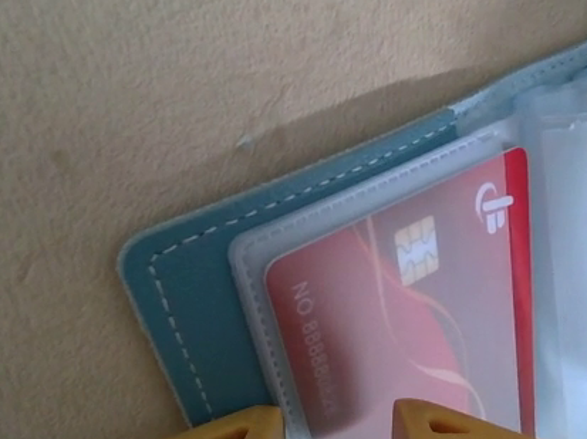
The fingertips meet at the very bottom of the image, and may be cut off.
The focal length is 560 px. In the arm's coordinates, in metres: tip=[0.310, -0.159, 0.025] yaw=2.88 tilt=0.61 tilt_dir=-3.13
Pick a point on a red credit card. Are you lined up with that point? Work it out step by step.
Red credit card: at (407, 314)
Where the gripper would land, going straight down: (320, 412)
Offset right in the picture ≈ 0.019 m
Offset up in the picture ≈ 0.014 m
Picture right, in the arm's axes = (cos(yaw), sin(yaw)) = (cos(2.88), sin(2.88)) = (-0.966, 0.259)
Picture up, in the arm's axes = (-sin(yaw), cos(yaw)) = (-0.259, -0.966)
Move = offset right · picture right + offset up · picture up = 0.019 · (-0.966, 0.259) + 0.014 · (-0.259, -0.966) = (-0.022, -0.009) m
Target = tip + move = (0.310, -0.159) + (-0.022, -0.009) = (0.288, -0.168) m
Distance to move = √((-0.022)² + (-0.009)²) = 0.024 m
Lined up (within 0.02 m)? 0.024 ≥ 0.02, so no
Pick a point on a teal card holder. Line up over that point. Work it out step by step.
Teal card holder: at (186, 314)
Where the gripper would land, going straight down: (320, 412)
Offset right in the picture ≈ -0.021 m
Offset up in the picture ≈ 0.024 m
Picture right, in the arm's axes = (cos(yaw), sin(yaw)) = (cos(2.88), sin(2.88)) = (-0.966, 0.259)
Picture up, in the arm's axes = (-sin(yaw), cos(yaw)) = (-0.259, -0.966)
Move = offset right · picture right + offset up · picture up = -0.021 · (-0.966, 0.259) + 0.024 · (-0.259, -0.966) = (0.014, -0.029) m
Target = tip + move = (0.310, -0.159) + (0.014, -0.029) = (0.324, -0.188) m
Distance to move = √(0.014² + (-0.029)²) = 0.032 m
Lined up already (within 0.02 m)? 0.032 ≥ 0.02, so no
